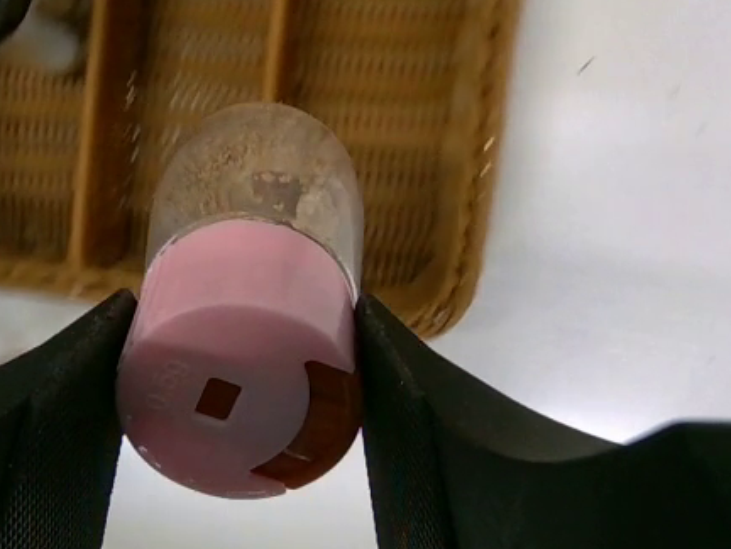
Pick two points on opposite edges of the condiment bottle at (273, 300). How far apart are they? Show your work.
Real size ≈ 4.2 cm
Edges: (141, 298), (354, 302)
Size in pixels = √((354 - 141)² + (302 - 298)²) = 213 px
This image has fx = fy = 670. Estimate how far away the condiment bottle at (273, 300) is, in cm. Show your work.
Depth = focal length × real size / size in pixels = 670 × 4.2 / 213 = 13.2 cm
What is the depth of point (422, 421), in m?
0.081
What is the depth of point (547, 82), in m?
0.347
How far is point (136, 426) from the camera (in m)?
0.124
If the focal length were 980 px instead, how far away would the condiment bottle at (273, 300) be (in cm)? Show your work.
Depth = focal length × real size / size in pixels = 980 × 4.2 / 213 = 19.3 cm
